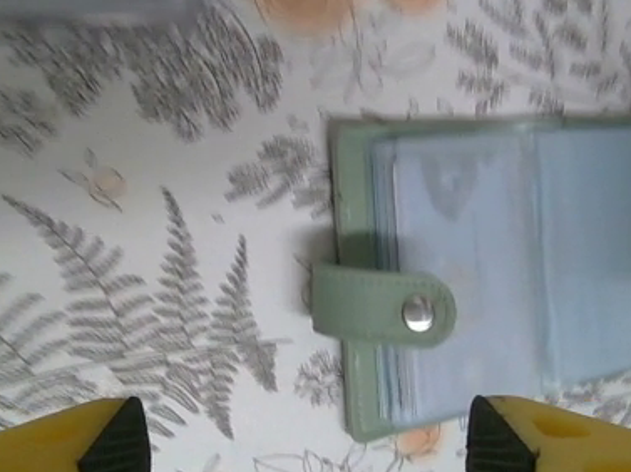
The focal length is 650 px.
**Question:** Which sits closer to the camera, the surface at column 71, row 91 or the surface at column 392, row 46, in this frame?
**Answer:** the surface at column 71, row 91

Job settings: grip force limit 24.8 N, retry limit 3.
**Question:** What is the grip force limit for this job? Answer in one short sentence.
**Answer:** The grip force limit is 24.8 N.

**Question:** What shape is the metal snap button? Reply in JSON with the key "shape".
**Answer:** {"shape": "round"}

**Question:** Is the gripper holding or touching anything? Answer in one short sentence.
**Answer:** No, the gripper's jaws are open and don't appear to be holding or touching anything.

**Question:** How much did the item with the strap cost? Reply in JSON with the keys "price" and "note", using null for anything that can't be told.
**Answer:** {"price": null, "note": "The price can't be told from the photo."}

**Question:** What distance separates the green snap strap seen at column 382, row 305 from the camera?
**Answer:** 7.7 in

